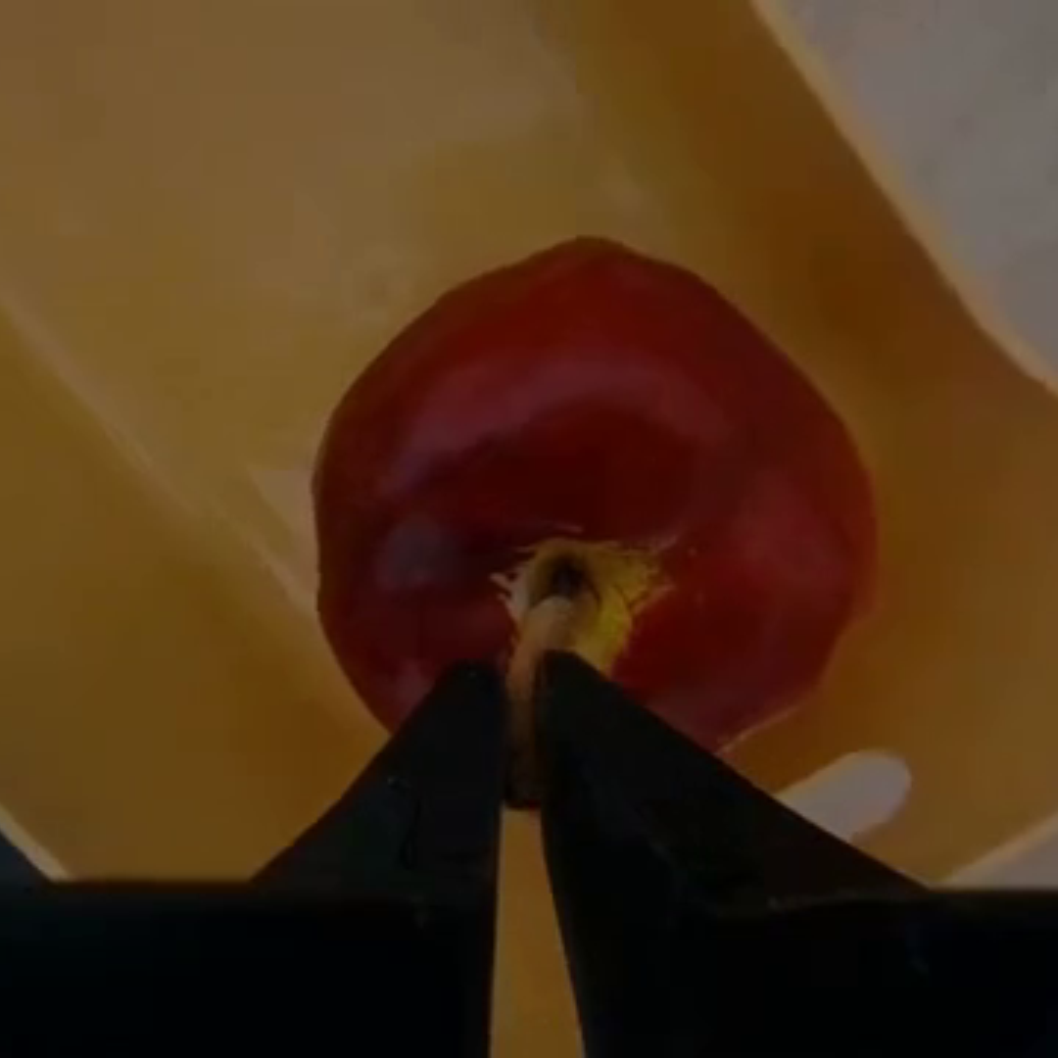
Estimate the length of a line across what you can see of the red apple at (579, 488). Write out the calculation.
Actual size ≈ 7.1 cm
Edge pixels: (315, 472), (870, 507)
Apparent size = √((870 - 315)² + (507 - 472)²) = 556 px
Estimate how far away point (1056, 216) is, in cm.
17.2
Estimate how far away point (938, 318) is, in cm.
13.8
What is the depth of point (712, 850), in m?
0.063
